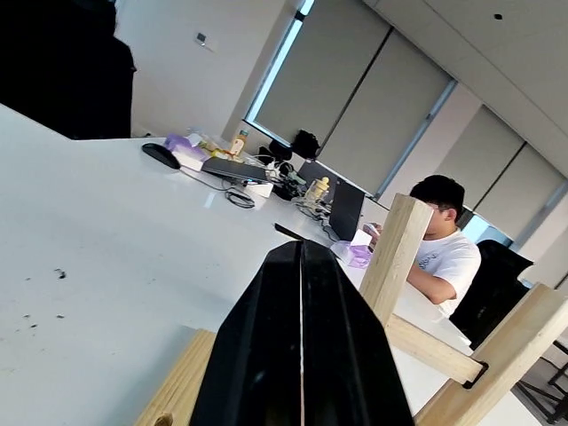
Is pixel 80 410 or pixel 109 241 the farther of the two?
pixel 109 241

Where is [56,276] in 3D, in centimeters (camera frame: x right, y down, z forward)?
(-21.7, 4.2, 24.6)

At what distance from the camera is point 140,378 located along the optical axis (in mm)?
210

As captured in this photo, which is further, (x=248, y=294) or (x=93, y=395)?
(x=93, y=395)

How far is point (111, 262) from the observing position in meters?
0.30

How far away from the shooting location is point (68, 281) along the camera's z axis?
249 mm

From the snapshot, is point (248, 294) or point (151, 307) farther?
point (151, 307)

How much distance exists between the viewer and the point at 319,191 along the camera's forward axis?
1.39 metres

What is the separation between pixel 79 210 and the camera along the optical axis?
34.9 cm

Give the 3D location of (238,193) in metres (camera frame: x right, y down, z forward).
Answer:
(-0.178, -0.117, 0.866)

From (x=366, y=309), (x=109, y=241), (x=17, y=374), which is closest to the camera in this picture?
(x=366, y=309)

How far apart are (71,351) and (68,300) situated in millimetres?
54

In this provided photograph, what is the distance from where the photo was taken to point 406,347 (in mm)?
236

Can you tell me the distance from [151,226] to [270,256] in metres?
0.39

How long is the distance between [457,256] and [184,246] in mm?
1121

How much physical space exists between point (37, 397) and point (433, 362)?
0.29 metres

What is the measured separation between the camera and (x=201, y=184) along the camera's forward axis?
761mm

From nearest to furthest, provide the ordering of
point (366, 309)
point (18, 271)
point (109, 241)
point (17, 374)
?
point (366, 309)
point (17, 374)
point (18, 271)
point (109, 241)

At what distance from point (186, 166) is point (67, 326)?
66.1 cm

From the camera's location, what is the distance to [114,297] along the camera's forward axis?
0.860ft

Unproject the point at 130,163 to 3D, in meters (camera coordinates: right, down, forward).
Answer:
(-0.357, -0.145, 0.588)

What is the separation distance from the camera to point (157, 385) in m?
0.21

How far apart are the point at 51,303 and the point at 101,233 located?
0.13 meters
